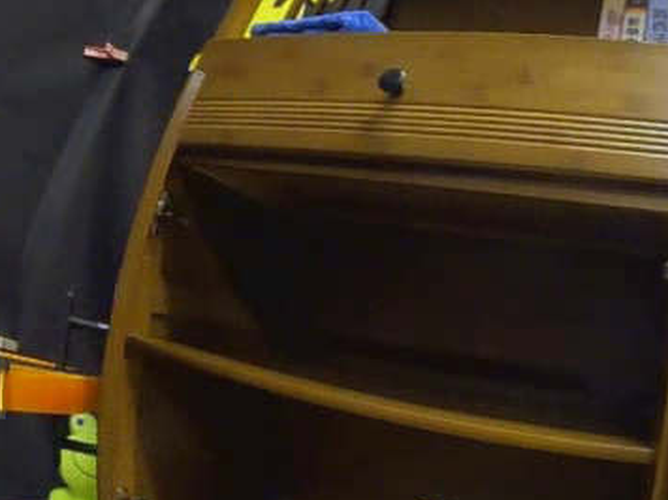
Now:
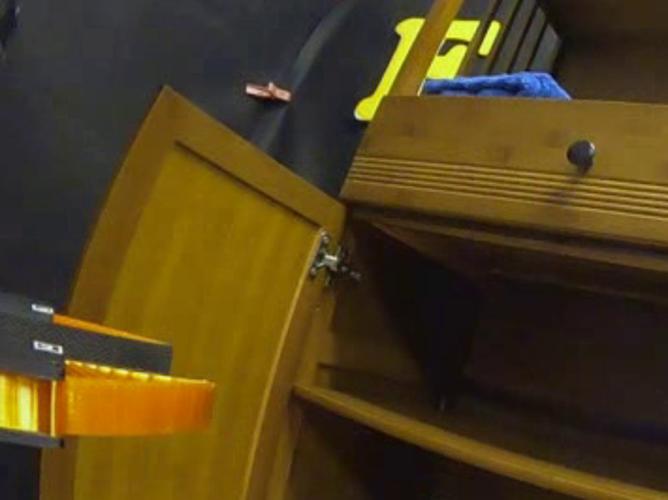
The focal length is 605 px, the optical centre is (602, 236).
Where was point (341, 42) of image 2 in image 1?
[179, 0]
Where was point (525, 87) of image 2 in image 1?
[346, 24]
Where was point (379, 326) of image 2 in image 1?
[208, 271]
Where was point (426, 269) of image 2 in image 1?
[254, 215]
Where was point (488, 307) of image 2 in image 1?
[320, 254]
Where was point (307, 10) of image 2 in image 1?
out of view
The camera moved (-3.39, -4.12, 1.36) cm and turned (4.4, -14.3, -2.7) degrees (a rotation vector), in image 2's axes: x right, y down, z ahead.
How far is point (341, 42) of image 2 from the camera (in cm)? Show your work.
Match in image 1: (179, 0)
Lens distortion: too large to triangulate
Depth by eye ≈ 131.3 cm
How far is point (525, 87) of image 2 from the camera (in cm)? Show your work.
Match in image 1: (346, 24)
Lens distortion: too large to triangulate
Depth by eye ≈ 67.2 cm
